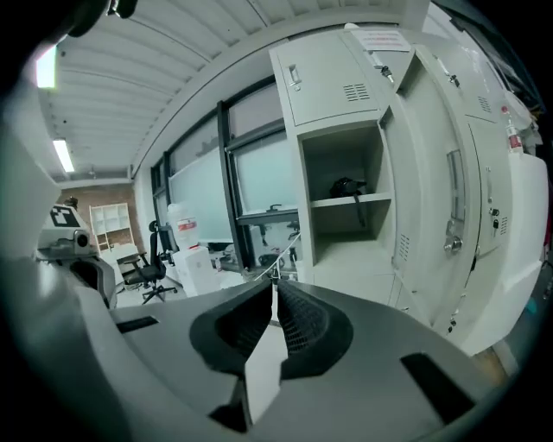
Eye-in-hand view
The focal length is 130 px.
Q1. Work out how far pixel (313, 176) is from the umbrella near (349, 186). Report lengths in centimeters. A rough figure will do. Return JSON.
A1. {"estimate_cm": 41}

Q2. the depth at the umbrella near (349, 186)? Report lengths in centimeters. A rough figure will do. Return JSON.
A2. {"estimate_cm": 36}

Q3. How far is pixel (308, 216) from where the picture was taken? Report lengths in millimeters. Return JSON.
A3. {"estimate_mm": 387}

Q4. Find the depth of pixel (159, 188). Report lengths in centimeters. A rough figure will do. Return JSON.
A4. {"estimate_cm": 228}

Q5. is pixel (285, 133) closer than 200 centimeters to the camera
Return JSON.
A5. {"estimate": true}

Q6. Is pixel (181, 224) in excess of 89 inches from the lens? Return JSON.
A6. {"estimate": false}

